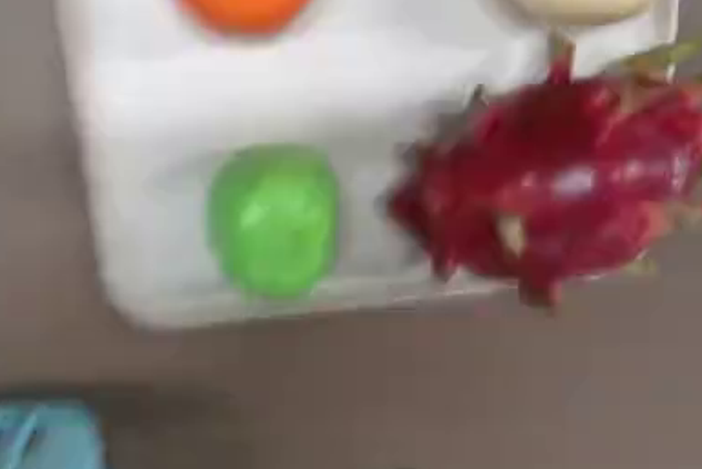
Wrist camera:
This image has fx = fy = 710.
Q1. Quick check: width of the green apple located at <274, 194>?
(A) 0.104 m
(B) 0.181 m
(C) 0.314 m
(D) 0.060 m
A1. (D) 0.060 m

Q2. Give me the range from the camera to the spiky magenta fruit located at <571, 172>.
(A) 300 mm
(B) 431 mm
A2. (A) 300 mm

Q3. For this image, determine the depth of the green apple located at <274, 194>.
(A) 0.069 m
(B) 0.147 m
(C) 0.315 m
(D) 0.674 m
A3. (C) 0.315 m

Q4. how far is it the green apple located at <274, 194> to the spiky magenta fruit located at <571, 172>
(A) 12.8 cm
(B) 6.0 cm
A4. (A) 12.8 cm

